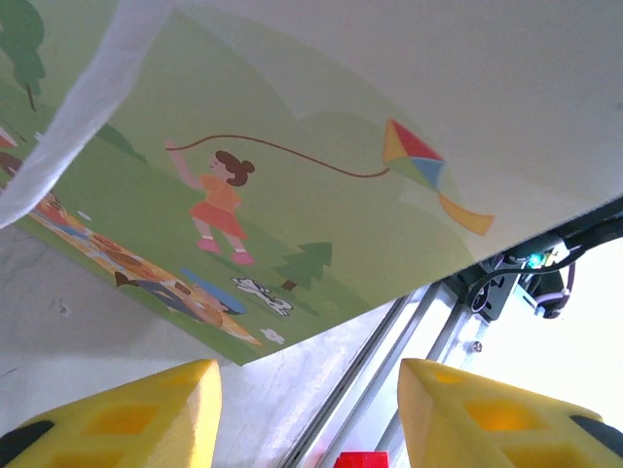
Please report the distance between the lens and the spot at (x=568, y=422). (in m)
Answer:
I'd say 0.061 m.
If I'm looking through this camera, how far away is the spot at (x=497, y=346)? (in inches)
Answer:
Close to 13.9 in.
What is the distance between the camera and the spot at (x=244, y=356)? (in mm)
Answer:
It's 236 mm away.
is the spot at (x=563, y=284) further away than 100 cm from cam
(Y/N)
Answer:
N
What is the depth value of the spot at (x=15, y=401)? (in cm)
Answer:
That's 20.3 cm.
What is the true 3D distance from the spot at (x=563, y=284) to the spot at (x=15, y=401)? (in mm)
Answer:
Looks like 495 mm.
